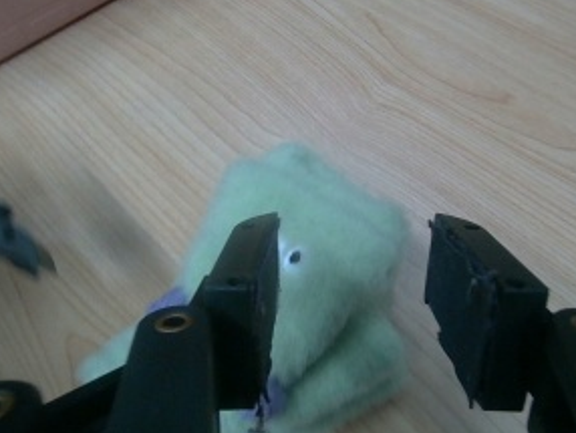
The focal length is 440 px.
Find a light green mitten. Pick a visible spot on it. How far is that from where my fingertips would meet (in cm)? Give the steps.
Where the fingertips would meet: at (346, 256), depth ≈ 11.2 cm
Light green mitten: at (337, 353), depth ≈ 13.9 cm
Forward = object depth − fingertip depth = 13.9 − 11.2 = 2.7 cm
Right of the fingertips ≈ -0.1 cm
Down from the fingertips ≈ 3.2 cm
Straight-line distance = √(forward² + right² + down²) = √(2.7² + (-0.1)² + 3.2²) = 4.2 cm
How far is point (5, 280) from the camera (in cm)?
19.4
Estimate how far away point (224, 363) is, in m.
0.076
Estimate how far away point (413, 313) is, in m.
0.174
